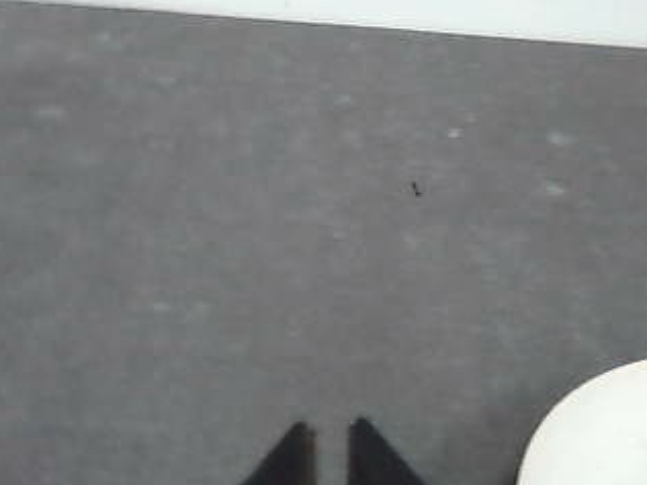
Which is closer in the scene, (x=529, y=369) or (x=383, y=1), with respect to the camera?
(x=529, y=369)

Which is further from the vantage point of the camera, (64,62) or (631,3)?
(631,3)

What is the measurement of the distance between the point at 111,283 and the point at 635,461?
21.8 centimetres

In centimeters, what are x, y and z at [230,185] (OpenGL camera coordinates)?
(-4.8, 3.0, -48.2)

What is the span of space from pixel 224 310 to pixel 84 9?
417mm

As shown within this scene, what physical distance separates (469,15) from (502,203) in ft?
0.95

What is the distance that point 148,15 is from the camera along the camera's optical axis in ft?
2.35

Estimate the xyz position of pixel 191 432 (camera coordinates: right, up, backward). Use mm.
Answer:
(-45, -65, -321)

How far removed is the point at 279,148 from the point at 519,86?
0.20 m

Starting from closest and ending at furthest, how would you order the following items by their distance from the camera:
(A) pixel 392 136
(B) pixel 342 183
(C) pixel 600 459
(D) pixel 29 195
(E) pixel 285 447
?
(E) pixel 285 447 → (C) pixel 600 459 → (D) pixel 29 195 → (B) pixel 342 183 → (A) pixel 392 136

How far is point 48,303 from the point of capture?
1.245ft

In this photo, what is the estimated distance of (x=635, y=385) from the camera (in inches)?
12.74

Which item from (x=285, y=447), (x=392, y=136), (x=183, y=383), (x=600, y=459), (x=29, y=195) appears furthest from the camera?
(x=392, y=136)

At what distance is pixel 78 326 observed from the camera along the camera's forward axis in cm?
36.7

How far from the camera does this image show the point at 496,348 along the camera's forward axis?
1.231ft

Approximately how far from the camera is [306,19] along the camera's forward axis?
0.73 meters

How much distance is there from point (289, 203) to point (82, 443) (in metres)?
0.19

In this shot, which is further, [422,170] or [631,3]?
[631,3]

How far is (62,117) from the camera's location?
0.54 metres

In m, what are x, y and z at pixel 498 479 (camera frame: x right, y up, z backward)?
(0.059, -0.080, -0.314)

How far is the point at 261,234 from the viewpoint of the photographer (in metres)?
0.44

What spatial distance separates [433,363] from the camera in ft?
1.19
